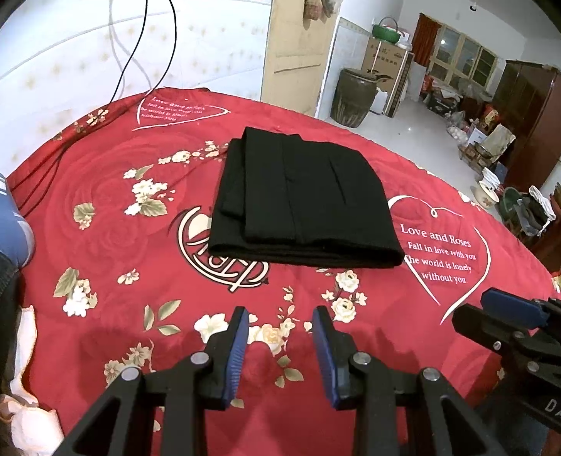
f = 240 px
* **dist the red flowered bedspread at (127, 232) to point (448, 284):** 40.3 centimeters.
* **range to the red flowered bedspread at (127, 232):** 23.5 centimeters.
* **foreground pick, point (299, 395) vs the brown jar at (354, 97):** Point (299, 395).
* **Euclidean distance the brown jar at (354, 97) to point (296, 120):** 153.6 centimeters.
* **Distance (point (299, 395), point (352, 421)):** 5.5 centimeters.
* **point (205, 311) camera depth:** 19.7 centimeters.
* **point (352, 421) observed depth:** 14.6 centimeters.
